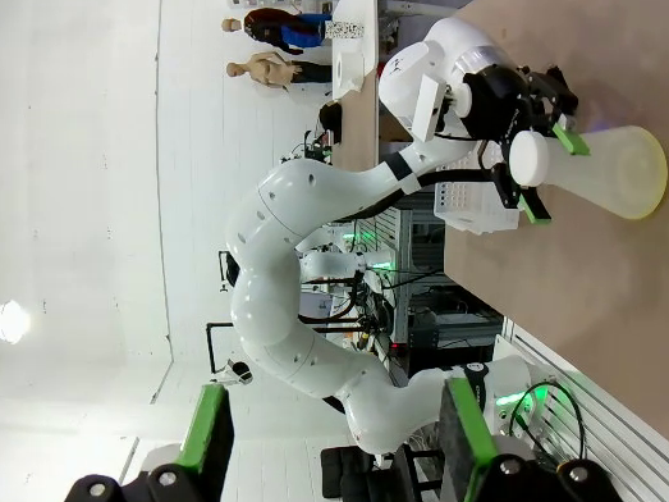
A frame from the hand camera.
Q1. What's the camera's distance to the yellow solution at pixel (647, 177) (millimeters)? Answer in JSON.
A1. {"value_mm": 398}

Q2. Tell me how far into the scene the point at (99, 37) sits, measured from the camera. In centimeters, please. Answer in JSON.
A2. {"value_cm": 372.0}

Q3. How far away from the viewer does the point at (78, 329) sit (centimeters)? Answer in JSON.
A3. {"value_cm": 427.9}

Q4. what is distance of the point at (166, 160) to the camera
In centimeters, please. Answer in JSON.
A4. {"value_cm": 417.8}

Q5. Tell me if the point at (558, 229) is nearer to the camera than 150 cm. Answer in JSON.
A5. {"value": true}

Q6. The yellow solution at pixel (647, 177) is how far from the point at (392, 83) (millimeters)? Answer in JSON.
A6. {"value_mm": 315}

